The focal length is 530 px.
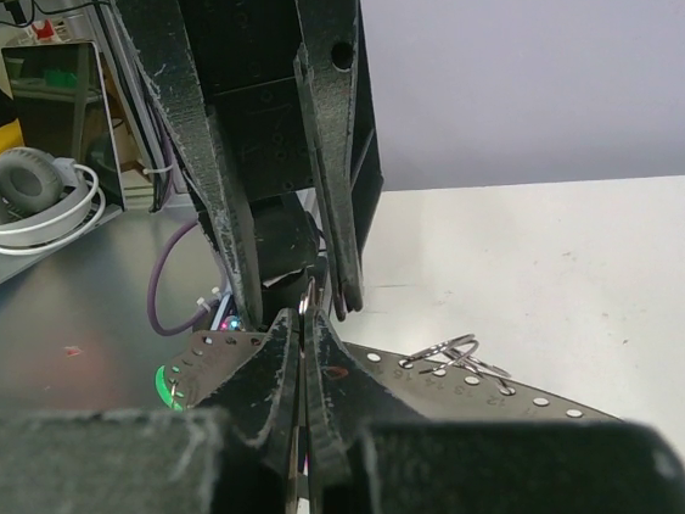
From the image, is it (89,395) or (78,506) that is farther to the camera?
(89,395)

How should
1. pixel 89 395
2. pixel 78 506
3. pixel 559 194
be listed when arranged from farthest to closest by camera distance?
pixel 559 194, pixel 89 395, pixel 78 506

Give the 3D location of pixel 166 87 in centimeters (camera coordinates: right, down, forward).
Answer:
(-5.6, -5.4, 16.4)

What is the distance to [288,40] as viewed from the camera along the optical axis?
174 millimetres

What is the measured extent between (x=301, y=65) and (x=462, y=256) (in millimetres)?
469

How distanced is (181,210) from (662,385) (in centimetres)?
62.4

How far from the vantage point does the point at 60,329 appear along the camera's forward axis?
581mm

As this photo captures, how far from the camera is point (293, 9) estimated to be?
0.169m

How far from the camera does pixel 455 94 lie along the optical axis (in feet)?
2.339

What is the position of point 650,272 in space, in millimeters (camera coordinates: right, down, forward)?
(313, 15, 553)

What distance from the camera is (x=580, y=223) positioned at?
634 millimetres

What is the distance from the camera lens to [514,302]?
53.9 cm

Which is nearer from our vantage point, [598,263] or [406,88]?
[598,263]

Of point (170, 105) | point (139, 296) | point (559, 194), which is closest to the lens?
point (170, 105)

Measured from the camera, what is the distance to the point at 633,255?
0.577 metres

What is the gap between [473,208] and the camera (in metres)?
0.684

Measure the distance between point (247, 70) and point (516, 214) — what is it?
0.546 meters

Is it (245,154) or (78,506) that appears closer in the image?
(78,506)

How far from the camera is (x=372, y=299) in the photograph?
56.6 cm

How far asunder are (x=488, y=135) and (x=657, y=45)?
217mm

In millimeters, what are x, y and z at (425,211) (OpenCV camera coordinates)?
(106, -60, 693)

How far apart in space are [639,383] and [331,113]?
0.401 metres

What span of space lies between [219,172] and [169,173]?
0.668 meters
